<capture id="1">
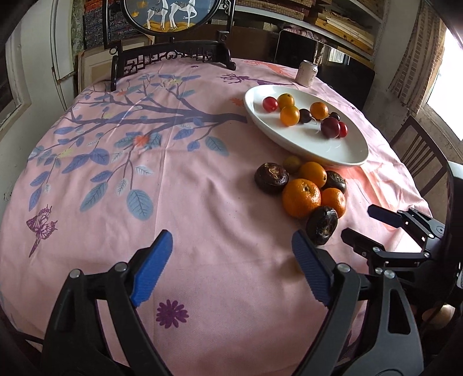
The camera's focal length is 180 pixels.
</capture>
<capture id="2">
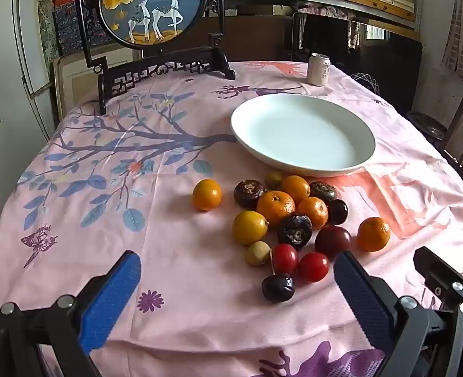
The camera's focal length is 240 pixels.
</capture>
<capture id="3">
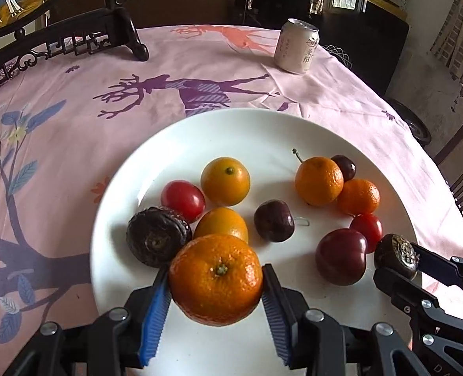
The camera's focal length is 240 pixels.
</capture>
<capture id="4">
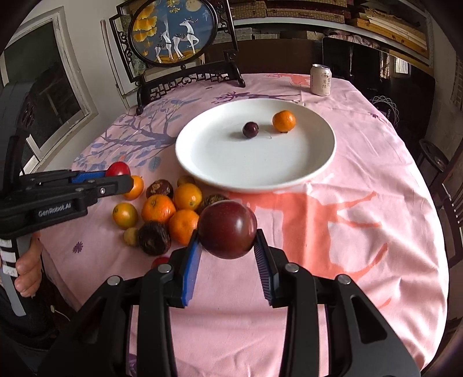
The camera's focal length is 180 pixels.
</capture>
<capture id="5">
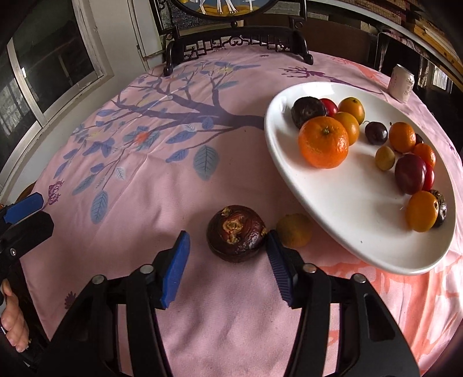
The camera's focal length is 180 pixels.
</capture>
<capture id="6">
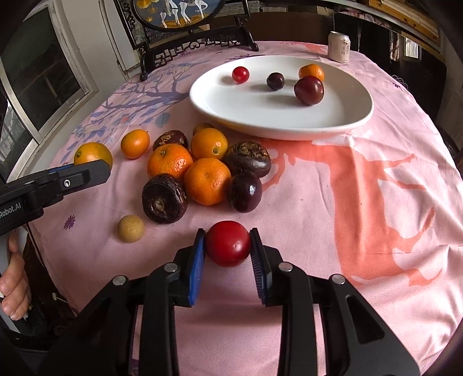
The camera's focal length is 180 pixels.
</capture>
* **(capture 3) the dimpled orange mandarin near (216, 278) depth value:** 9 cm.
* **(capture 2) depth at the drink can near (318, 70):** 58 cm.
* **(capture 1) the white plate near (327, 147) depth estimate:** 27 cm.
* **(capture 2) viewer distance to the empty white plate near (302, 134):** 40 cm.
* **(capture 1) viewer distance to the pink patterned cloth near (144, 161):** 20 cm.
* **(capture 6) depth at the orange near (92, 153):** 11 cm.
